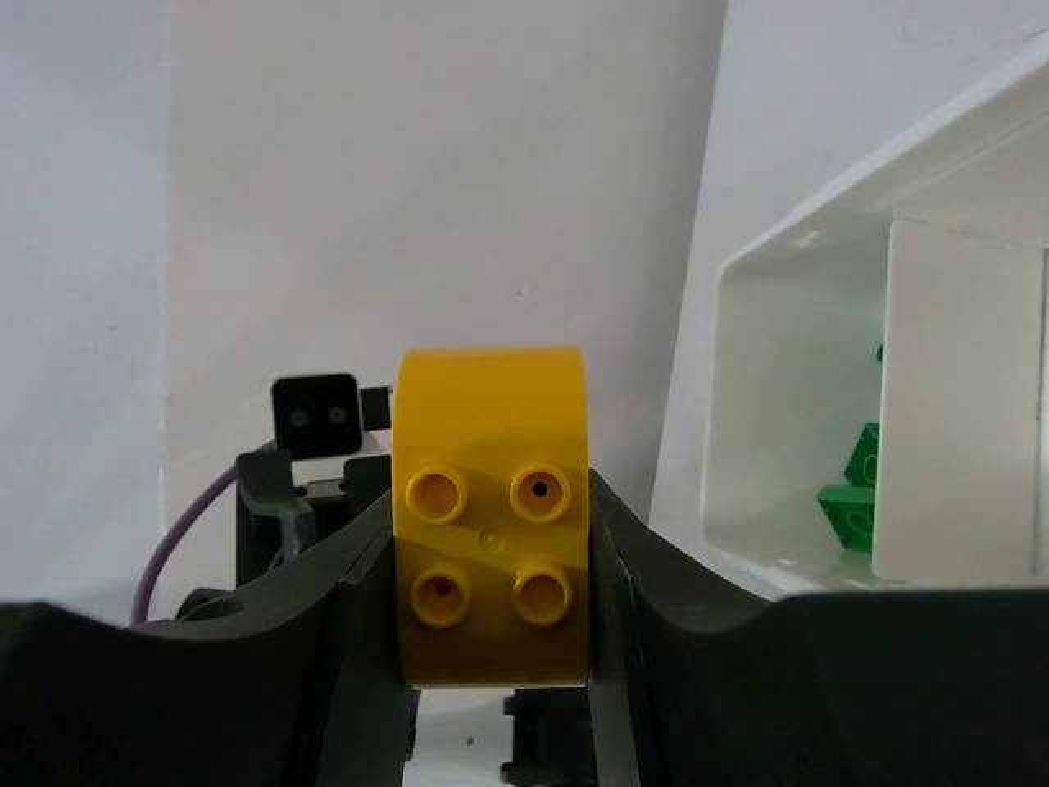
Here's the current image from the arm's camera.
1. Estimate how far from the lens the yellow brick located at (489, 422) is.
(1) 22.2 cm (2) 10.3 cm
2
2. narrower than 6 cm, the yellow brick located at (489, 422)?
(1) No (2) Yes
2
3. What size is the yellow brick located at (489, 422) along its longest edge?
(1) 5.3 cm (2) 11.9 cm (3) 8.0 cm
1
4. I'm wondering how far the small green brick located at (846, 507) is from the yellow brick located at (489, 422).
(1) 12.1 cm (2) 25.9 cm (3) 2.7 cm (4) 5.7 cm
2
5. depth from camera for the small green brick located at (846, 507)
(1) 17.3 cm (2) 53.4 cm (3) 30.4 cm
3
